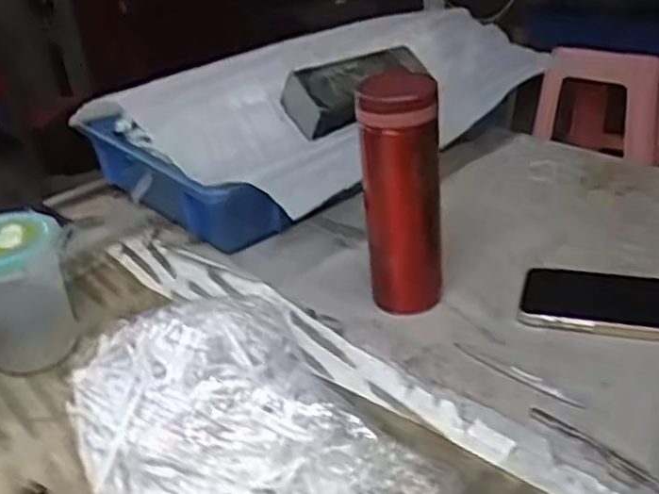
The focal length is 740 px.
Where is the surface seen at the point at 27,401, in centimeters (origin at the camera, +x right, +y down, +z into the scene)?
(-22.3, 11.4, 55.2)

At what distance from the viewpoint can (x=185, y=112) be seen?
715 mm

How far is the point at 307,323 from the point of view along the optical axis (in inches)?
23.90

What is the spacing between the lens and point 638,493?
42.3cm

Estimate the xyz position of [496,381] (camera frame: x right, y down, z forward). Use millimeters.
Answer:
(118, 95, 522)

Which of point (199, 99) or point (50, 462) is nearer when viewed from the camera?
point (50, 462)

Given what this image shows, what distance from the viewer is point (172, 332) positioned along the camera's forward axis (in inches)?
20.21

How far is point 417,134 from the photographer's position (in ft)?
1.747

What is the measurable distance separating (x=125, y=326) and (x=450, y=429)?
0.801ft

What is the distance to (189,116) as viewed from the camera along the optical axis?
0.715 m

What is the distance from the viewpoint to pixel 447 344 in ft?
1.851

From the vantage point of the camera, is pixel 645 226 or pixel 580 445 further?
pixel 645 226

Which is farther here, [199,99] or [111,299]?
[199,99]

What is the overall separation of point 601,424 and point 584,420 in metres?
0.011

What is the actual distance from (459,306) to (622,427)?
0.563ft

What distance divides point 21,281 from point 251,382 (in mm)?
193

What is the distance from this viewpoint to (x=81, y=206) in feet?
2.716

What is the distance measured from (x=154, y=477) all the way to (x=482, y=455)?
199 millimetres

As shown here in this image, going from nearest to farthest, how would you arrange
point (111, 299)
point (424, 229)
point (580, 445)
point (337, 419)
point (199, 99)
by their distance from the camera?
1. point (337, 419)
2. point (580, 445)
3. point (424, 229)
4. point (111, 299)
5. point (199, 99)

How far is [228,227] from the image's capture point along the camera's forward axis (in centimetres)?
71.5

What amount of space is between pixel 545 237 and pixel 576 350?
163 millimetres

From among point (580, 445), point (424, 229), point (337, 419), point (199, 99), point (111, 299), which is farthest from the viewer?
point (199, 99)

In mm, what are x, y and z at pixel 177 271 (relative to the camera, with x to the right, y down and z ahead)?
(-141, 22, 692)
